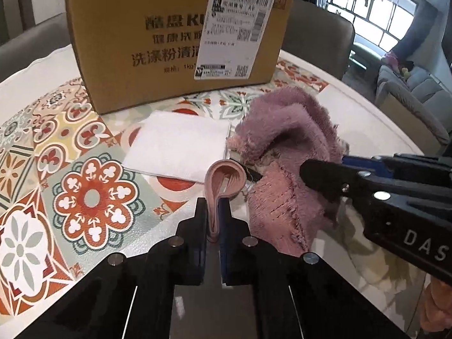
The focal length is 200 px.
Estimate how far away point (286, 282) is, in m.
0.053
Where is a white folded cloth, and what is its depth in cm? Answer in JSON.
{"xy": [179, 144], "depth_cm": 16.6}
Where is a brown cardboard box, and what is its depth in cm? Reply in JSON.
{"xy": [179, 35], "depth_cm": 15.6}
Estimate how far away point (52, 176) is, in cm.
13.5
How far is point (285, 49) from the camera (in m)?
0.403
